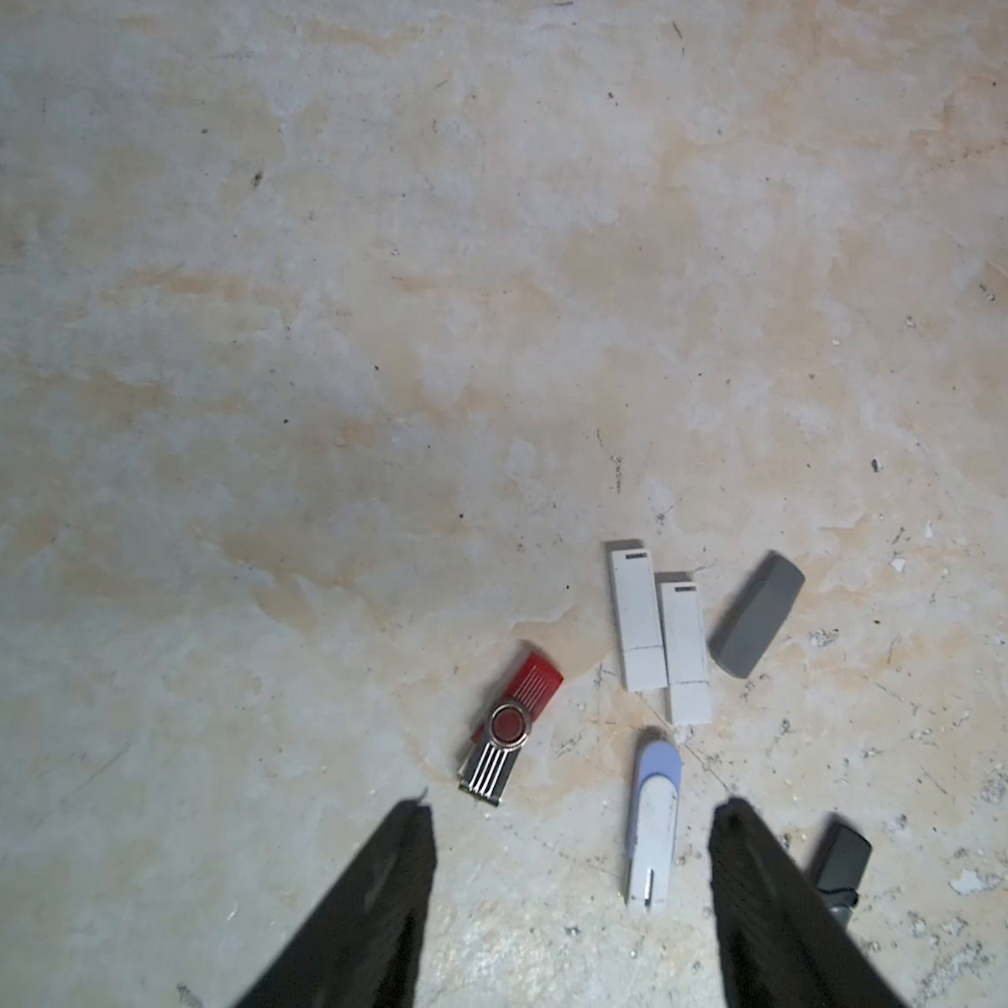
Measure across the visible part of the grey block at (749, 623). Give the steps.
Real span ≈ 5.5 cm
Opposite edges: (720, 668), (791, 562)
Span in pixels = sqrt((791 - 720)^2 + (668 - 562)^2) = 128 px
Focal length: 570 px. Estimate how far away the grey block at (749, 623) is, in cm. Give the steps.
Depth = focal length * real span / span in pixels = 570 * 5.5 / 128 = 24.5 cm
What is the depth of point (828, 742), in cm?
24.5
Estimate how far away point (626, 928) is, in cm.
21.9
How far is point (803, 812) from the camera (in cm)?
23.7
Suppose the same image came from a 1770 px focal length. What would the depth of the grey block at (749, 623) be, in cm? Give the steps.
Depth = focal length * real span / span in pixels = 1770 * 5.5 / 128 = 76.1 cm
